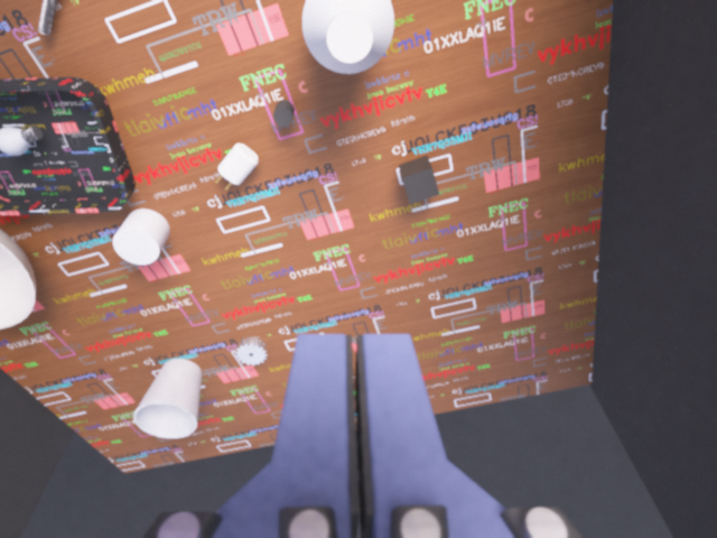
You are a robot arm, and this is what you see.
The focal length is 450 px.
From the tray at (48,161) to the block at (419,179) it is 0.412 m.
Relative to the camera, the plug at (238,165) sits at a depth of 0.485 m.
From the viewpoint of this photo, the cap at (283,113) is 0.453 m away.
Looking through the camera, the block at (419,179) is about 0.493 m away.
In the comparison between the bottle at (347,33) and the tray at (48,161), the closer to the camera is the bottle.
